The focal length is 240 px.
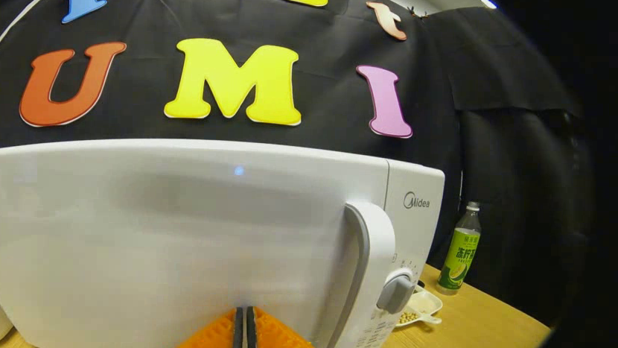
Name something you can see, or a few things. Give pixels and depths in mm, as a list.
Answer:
- microwave [178, 242]: 101 mm

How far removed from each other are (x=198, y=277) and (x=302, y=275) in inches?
2.39

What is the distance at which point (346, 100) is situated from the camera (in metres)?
0.65

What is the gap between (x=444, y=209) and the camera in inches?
30.68

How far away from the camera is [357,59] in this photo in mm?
688

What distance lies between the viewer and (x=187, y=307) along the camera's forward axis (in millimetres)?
103

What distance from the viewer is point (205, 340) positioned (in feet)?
0.25

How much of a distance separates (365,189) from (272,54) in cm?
61.4

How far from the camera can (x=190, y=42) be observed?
0.50m

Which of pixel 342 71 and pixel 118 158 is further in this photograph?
pixel 342 71

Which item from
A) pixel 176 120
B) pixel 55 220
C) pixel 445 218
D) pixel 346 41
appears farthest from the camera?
pixel 445 218

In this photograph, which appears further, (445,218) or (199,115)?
(445,218)

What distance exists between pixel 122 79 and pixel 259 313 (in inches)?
24.88

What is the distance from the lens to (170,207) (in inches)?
3.89

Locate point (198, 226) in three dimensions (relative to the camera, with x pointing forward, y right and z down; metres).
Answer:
(0.105, -0.054, 0.029)

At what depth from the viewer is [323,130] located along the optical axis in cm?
61.1

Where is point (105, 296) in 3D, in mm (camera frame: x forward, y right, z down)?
(82, -115, 79)

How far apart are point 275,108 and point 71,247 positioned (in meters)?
0.56
